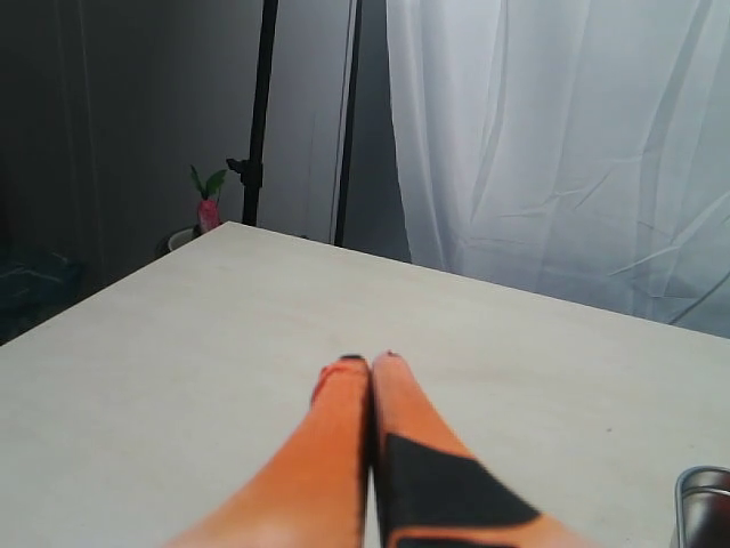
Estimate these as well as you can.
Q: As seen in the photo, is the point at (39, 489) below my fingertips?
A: Yes.
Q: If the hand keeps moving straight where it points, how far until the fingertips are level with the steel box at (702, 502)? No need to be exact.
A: Something like 16 cm.
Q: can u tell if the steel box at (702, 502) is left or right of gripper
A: From what I can see, right.
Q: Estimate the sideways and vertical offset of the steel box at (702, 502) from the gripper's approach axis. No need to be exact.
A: It's 20 cm right and 18 cm down.
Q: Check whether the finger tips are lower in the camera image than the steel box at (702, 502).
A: No.
